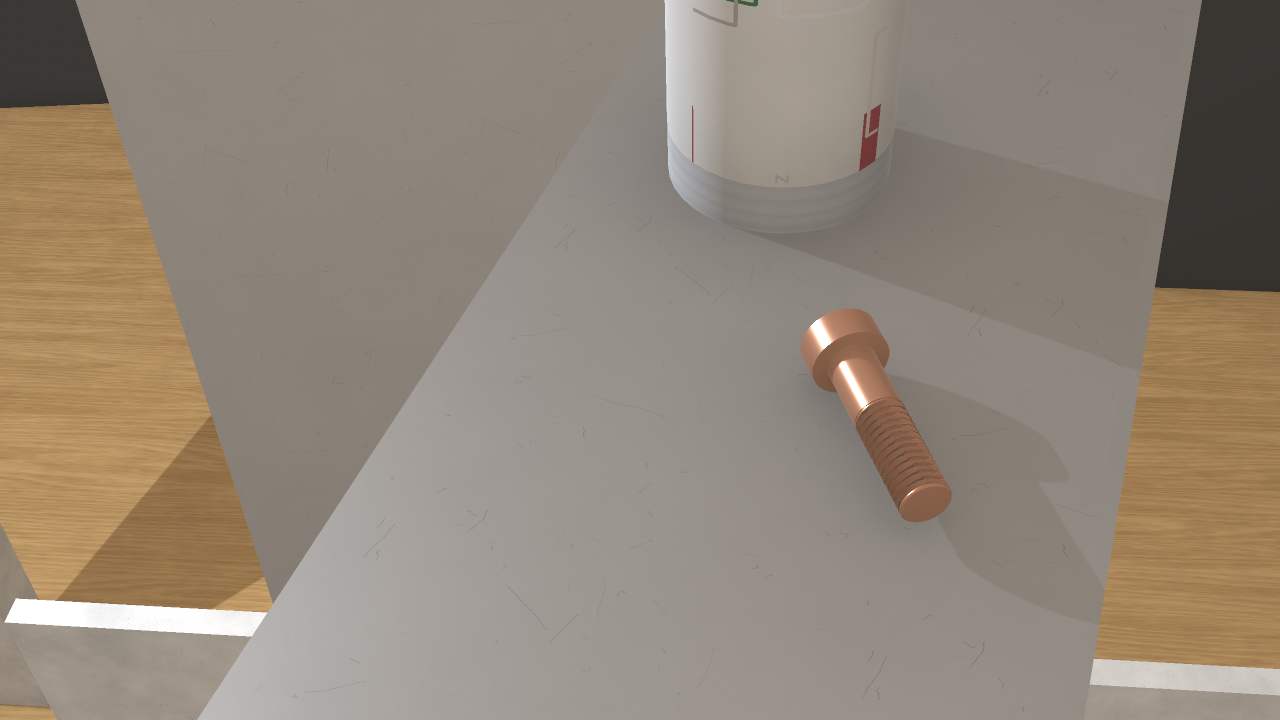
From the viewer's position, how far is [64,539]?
210.8 centimetres

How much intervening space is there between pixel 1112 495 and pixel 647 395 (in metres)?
0.11

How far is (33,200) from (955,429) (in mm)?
2649

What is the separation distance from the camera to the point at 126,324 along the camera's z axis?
95.97 inches

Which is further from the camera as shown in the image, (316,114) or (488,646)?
(316,114)

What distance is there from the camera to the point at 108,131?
9.326ft

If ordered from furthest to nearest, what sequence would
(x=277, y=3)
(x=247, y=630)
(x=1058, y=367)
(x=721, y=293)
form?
(x=247, y=630) > (x=277, y=3) > (x=721, y=293) > (x=1058, y=367)

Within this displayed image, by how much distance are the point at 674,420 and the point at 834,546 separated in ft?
0.16

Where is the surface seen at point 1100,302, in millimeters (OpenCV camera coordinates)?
(113, -14, 364)

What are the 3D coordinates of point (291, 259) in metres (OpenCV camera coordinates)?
(-0.144, -0.042, 0.612)

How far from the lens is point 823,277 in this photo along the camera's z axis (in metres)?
0.37

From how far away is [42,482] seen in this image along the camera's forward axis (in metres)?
2.19

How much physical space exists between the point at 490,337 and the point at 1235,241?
2.22 m

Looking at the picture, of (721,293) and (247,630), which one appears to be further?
(247,630)

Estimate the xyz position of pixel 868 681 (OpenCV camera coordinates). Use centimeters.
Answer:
(4.4, 6.2, 28.7)

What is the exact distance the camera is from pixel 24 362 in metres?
2.38

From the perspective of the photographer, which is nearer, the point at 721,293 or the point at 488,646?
the point at 488,646

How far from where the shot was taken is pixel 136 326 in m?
2.43

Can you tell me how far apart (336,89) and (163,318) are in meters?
2.00

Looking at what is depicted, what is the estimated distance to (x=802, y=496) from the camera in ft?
1.05

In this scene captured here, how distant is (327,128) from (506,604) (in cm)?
31.6

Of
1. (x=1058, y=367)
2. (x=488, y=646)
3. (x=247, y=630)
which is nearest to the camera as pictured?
(x=488, y=646)

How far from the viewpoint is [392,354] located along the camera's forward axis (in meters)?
0.66
